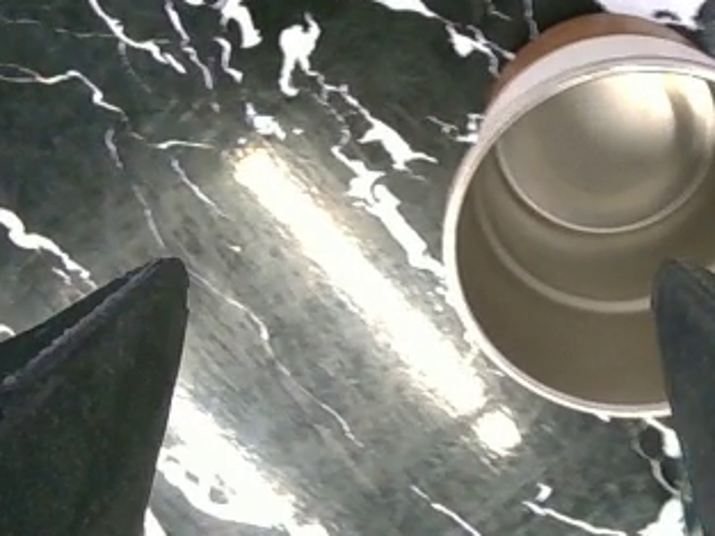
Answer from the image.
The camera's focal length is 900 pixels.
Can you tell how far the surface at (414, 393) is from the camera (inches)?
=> Around 11.7 in.
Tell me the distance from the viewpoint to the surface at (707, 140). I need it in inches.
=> Around 9.7 in.
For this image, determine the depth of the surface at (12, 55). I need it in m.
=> Around 0.273 m.
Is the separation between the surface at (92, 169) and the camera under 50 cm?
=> Yes.
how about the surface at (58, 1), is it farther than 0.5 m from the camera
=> No.
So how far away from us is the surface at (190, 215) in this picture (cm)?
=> Around 28.5 cm.
